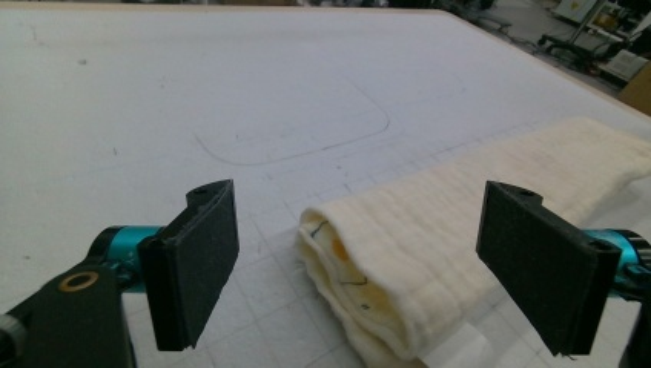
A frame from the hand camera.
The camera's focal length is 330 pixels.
Is the separation between the spot at 493,312 and the camera under 80 mm?
a. Yes b. No
b
How far does the camera sit from the spot at 453,328?
a. 467 mm b. 122 mm c. 62 mm d. 239 mm
b
Quick one: depth of the spot at 424,212?
a. 76 mm b. 153 mm
b
camera to the spot at 538,106 distance pls
a. 192 mm b. 350 mm
b
camera to the spot at 95,117 distance pls
a. 45 mm b. 73 mm c. 192 mm d. 118 mm
c
which one closer to camera, the spot at 303,184 or the spot at 326,301?
a. the spot at 303,184 b. the spot at 326,301
b
